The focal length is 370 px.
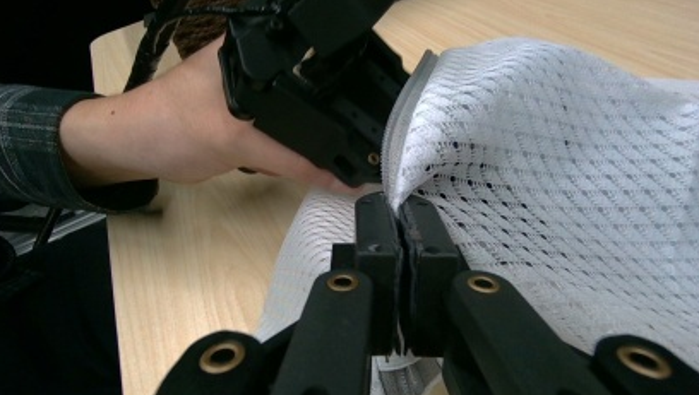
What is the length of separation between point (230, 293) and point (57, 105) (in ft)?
0.452

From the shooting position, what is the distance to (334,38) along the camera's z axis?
130mm

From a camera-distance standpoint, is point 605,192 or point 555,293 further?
point 605,192

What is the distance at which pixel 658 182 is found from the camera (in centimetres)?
17.0

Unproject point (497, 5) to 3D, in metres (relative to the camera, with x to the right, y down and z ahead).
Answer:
(0.152, -0.197, 0.376)

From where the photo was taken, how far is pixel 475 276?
7.0 centimetres

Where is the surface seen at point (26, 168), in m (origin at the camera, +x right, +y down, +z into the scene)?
(-0.177, -0.016, 0.204)

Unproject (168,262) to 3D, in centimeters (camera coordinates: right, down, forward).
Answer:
(-11.3, 4.1, 23.3)

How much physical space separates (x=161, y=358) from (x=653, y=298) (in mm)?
233

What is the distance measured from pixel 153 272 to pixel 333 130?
15.8 centimetres

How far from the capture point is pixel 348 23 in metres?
0.124

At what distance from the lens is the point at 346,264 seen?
3.33 inches

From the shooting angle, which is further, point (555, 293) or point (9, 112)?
point (9, 112)

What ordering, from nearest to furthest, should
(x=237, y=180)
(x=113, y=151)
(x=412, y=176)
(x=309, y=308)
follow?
(x=309, y=308) → (x=412, y=176) → (x=113, y=151) → (x=237, y=180)

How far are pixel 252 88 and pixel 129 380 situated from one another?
0.160 m

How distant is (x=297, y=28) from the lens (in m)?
0.135

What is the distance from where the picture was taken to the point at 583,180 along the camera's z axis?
0.538ft

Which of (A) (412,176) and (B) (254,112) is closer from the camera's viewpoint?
(A) (412,176)

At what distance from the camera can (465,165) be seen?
131mm

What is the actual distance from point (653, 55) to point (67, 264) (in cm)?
54.8

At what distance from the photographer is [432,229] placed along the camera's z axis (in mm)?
84

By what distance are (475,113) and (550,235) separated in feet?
0.218

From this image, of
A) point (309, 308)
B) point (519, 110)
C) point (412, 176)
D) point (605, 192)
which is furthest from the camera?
point (605, 192)
